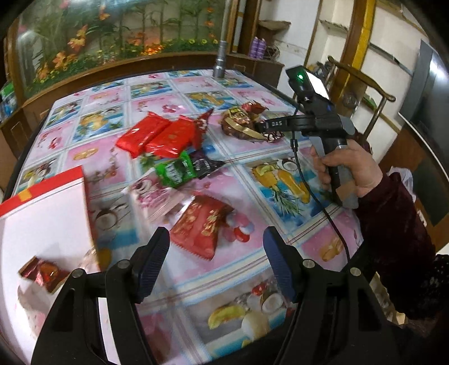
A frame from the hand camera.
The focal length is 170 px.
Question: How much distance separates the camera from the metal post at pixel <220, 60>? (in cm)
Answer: 52 cm

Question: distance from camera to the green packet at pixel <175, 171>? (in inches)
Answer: 9 in

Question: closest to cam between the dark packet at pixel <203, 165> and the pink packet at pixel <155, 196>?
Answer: the pink packet

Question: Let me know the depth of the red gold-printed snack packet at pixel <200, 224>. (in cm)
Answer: 17 cm

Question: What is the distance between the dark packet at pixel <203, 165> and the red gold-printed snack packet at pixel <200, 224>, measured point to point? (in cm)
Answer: 9 cm

